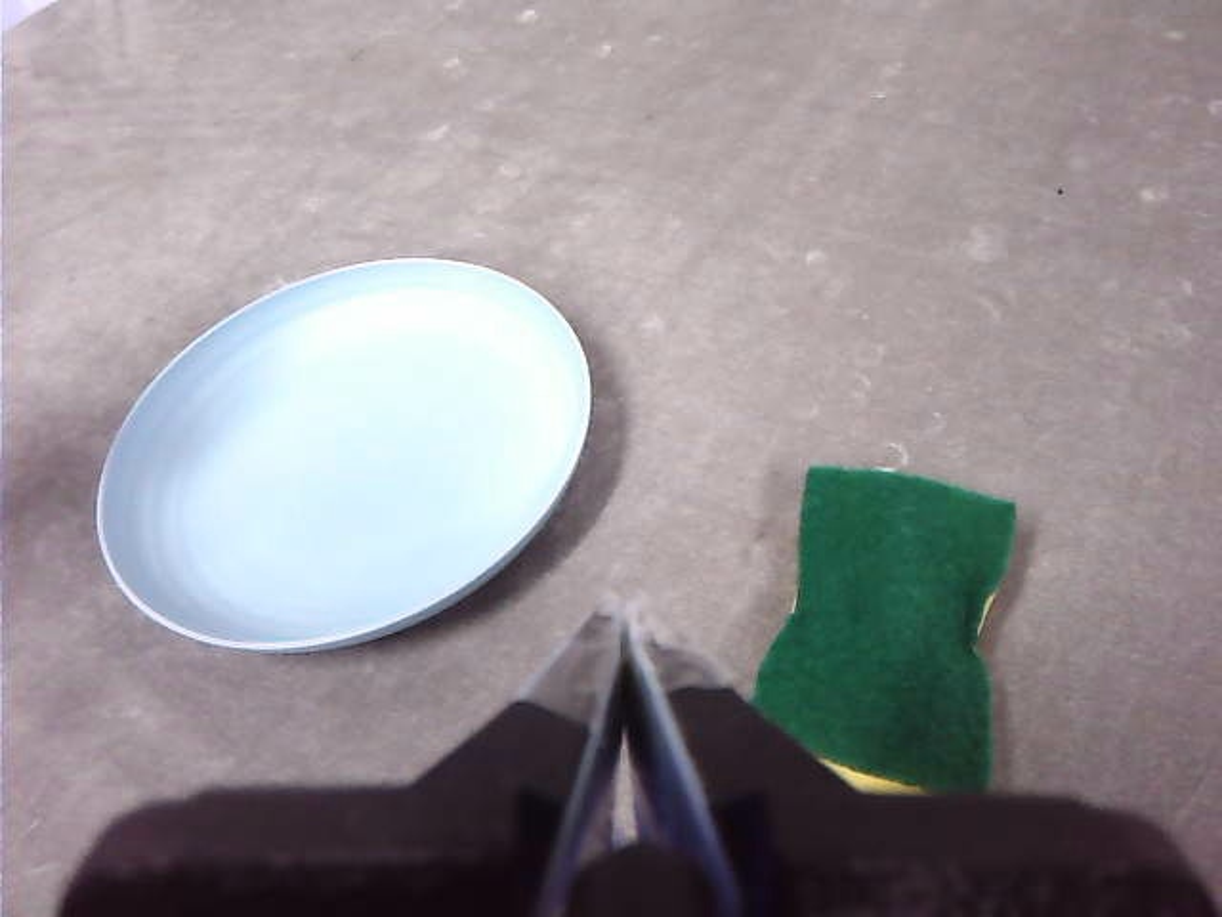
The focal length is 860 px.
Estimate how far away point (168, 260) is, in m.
0.478
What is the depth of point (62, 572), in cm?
35.7
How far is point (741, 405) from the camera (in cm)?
36.3
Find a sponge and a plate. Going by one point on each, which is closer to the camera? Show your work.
Sponge: pixel (871, 673), depth ≈ 25.3 cm
Plate: pixel (354, 449), depth ≈ 36.9 cm
Depths: 25.3 < 36.9
Closer to the camera: sponge
